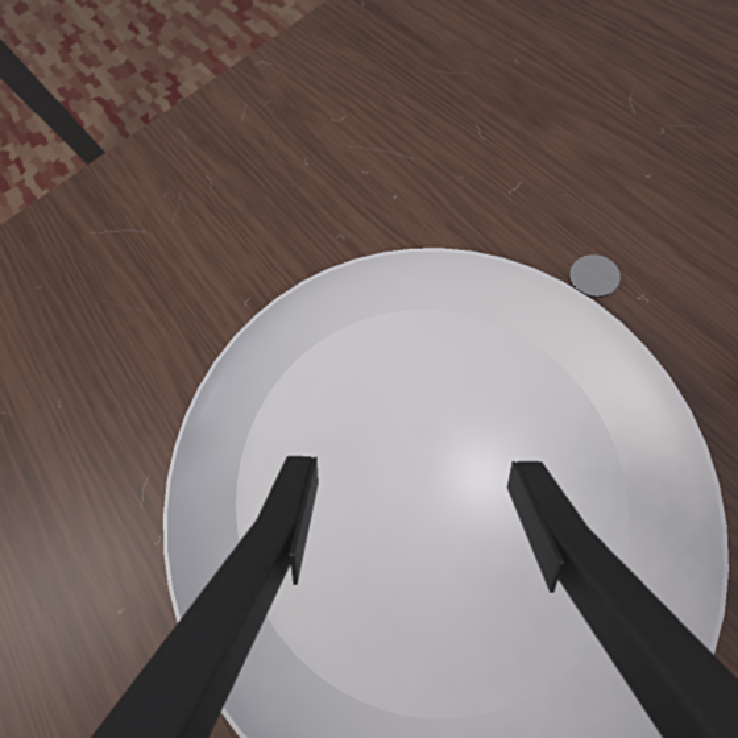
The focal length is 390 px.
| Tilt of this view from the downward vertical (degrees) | 19 |
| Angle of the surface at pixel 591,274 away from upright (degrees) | 90 |
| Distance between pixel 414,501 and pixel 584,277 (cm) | 11.6 |
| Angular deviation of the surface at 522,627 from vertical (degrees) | 90 |
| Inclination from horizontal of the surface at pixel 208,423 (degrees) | 40 |
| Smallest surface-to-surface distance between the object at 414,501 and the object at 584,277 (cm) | 2.2 |
